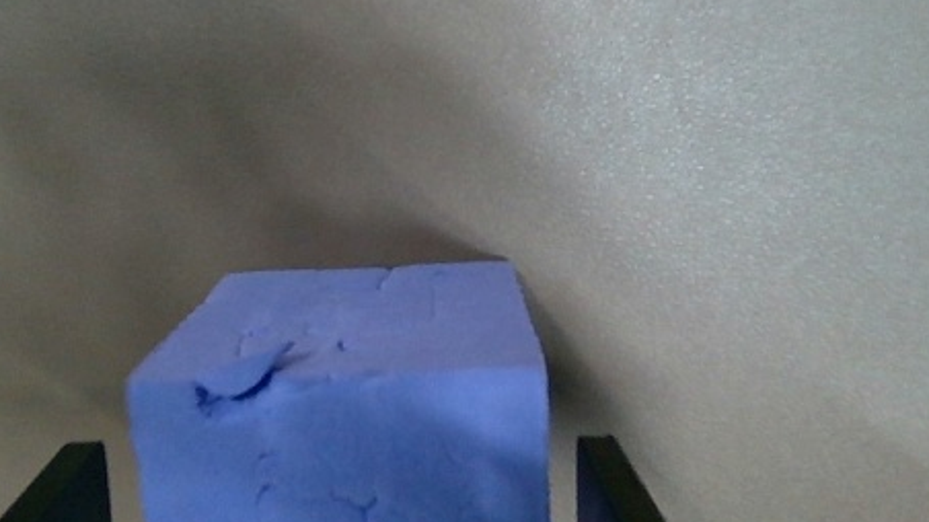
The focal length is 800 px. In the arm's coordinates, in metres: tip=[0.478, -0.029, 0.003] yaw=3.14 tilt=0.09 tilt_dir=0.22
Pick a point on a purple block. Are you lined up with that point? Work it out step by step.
Purple block: pixel (340, 424)
Spot straight below the gripper: (344, 448)
Gap right in the picture ≈ 0.007 m
Gap up in the picture ≈ 0.029 m
Picture right, in the arm's axes = (cos(yaw), sin(yaw)) = (cos(3.14), sin(3.14)) = (-1.000, 0.002)
Picture up, in the arm's axes = (-sin(yaw), cos(yaw)) = (-0.002, -1.000)
Move = gap right × picture right + gap up × picture up = 0.007 × (-1.000, 0.002) + 0.029 × (-0.002, -1.000) = (-0.007, -0.029) m
Target = tip + move = (0.478, -0.029) + (-0.007, -0.029) = (0.471, -0.058) m
Length of the move = √((-0.007)² + (-0.029)²) = 0.030 m
Lined up (within 0.02 m)? 0.030 ≥ 0.02, so no
